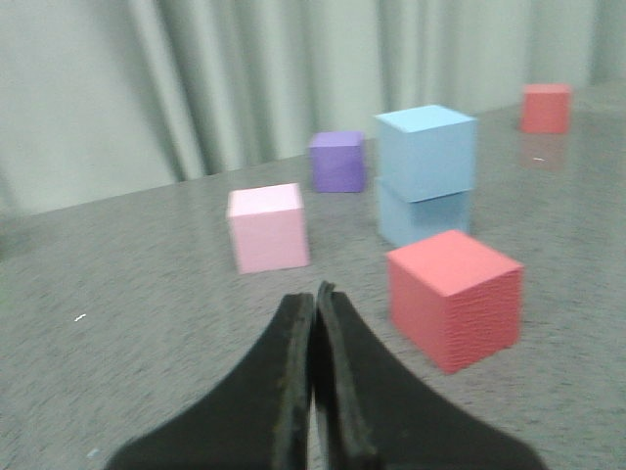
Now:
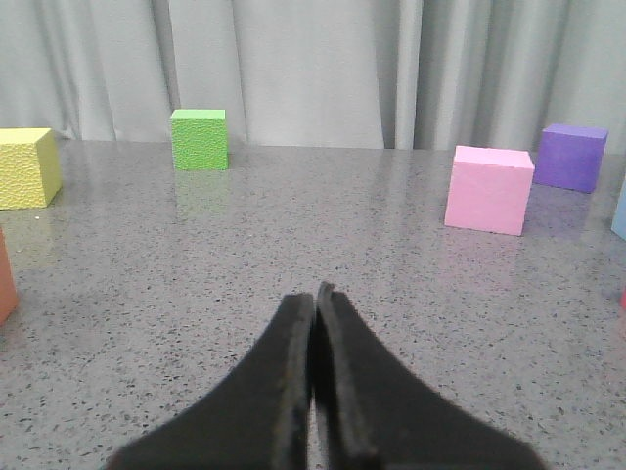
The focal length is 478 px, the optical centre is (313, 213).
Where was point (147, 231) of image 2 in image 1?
out of view
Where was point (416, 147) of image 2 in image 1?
[207, 172]
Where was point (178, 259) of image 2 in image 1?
out of view
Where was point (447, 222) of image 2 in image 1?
[242, 272]
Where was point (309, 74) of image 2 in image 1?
[67, 127]
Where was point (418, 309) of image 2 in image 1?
hidden
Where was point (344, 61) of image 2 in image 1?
[103, 106]
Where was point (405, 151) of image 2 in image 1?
[197, 181]
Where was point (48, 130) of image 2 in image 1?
out of view
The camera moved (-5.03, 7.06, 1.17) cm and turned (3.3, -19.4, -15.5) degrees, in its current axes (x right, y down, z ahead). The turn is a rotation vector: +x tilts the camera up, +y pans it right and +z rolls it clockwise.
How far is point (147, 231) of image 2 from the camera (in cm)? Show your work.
In image 1: out of view, so can't triangulate
Depth by eye ≈ 39.7 cm
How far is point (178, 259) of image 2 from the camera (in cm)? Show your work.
In image 1: out of view, so can't triangulate
Depth by eye ≈ 35.2 cm
